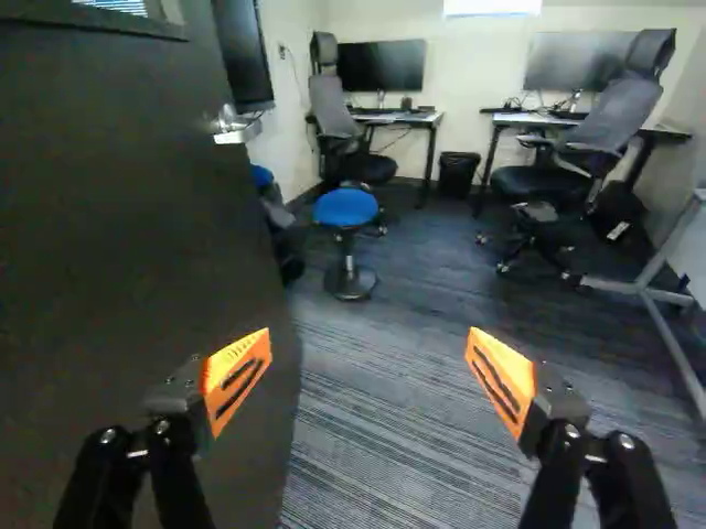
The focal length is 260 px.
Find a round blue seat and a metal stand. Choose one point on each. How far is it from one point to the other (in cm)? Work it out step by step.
Round blue seat: pixel (342, 208), depth ≈ 127.2 cm
Metal stand: pixel (638, 289), depth ≈ 141.9 cm
Difference in the image plane ≈ 167.6 cm
Depth difference = 141.9 − 127.2 = 14.7 cm
Distance = √(difference in the image plane² + depth difference²) = √(167.6² + 14.7²) = 168.2 cm
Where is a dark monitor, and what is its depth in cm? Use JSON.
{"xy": [371, 66], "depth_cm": 234.1}
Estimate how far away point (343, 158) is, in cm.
205.3
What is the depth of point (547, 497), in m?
0.081
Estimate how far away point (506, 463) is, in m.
0.895
